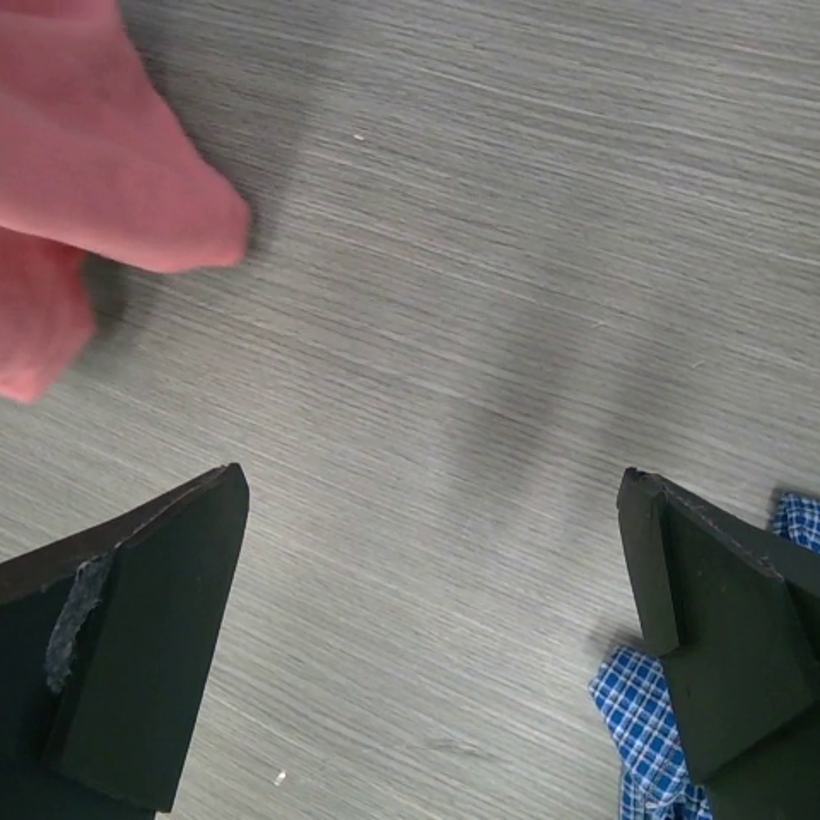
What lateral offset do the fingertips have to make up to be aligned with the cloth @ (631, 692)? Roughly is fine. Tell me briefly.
7 centimetres right, approximately.
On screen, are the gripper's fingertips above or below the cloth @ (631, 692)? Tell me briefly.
The gripper's fingertips appear above the cloth @ (631, 692) in the shot.
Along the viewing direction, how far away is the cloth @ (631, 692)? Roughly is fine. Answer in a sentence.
The camera is 23 centimetres from the cloth @ (631, 692).
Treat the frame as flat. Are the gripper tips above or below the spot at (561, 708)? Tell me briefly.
The gripper tips appear above the spot at (561, 708) in the frame.
